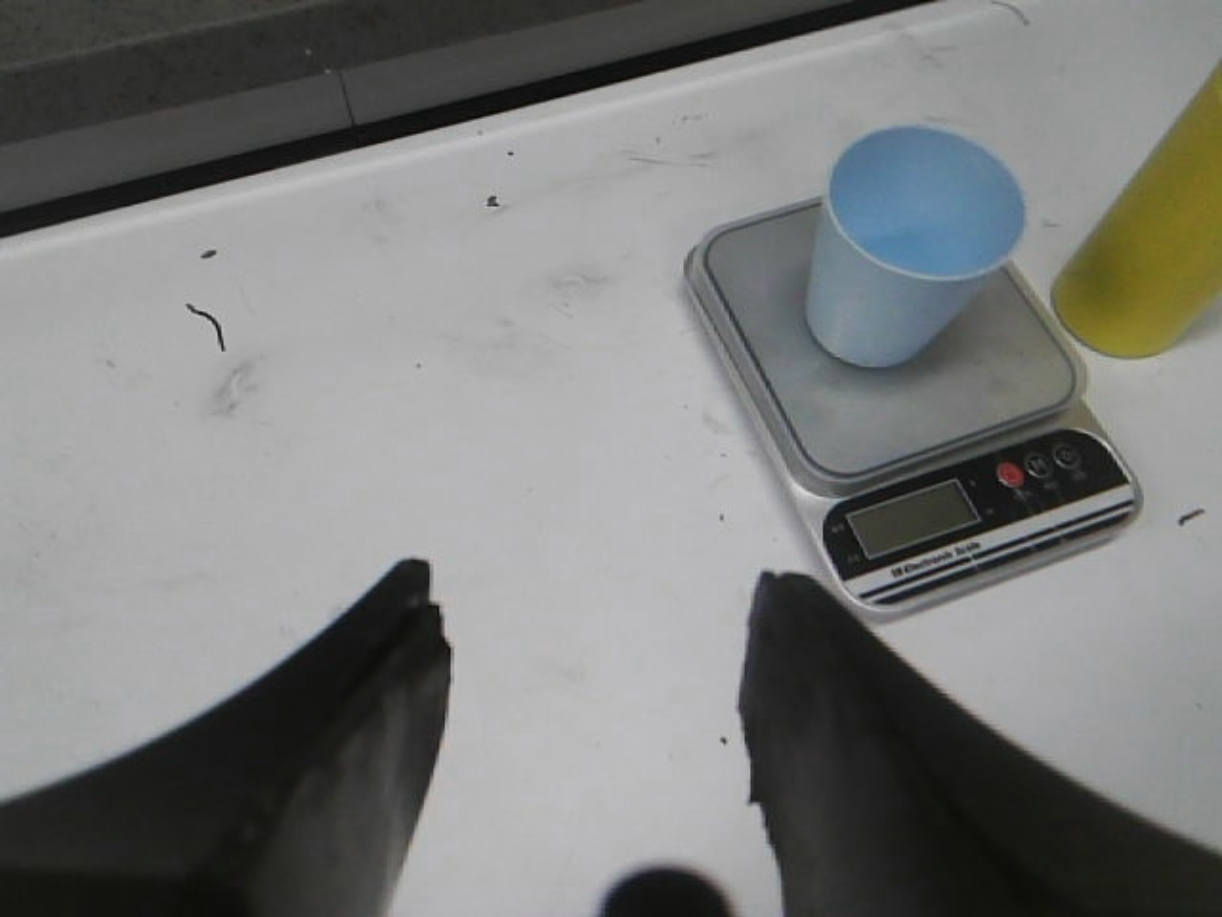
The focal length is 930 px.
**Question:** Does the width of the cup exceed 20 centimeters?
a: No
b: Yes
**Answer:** a

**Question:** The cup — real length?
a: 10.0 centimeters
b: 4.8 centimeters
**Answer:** a

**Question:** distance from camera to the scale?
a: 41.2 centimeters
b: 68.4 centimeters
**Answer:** a

